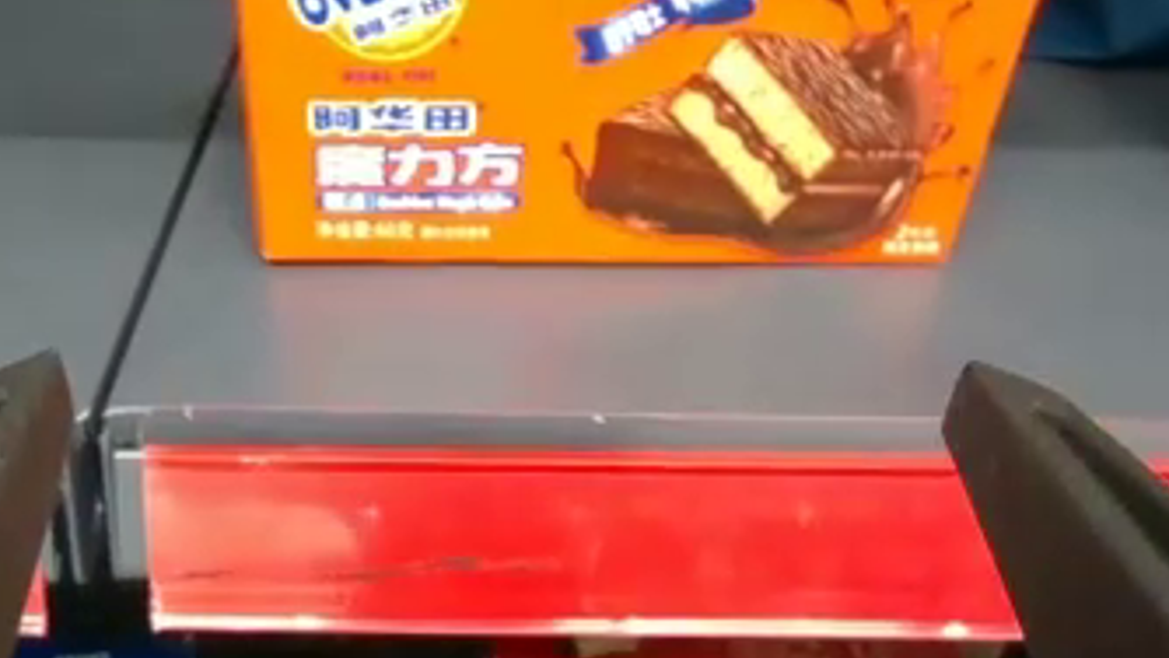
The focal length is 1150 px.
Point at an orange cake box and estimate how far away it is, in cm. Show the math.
Position in the image: (631, 22)
Edges: (243, 31), (1023, 31)
Size in pixels = 1023 - 243 = 780 px
Actual size: about 17.0 cm
Distance = focal length * actual size / size in pixels = 1150 * 17.0 / 780 = 25.1 cm
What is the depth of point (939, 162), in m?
0.270
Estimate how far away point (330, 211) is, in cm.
27.0
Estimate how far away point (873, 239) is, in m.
0.282
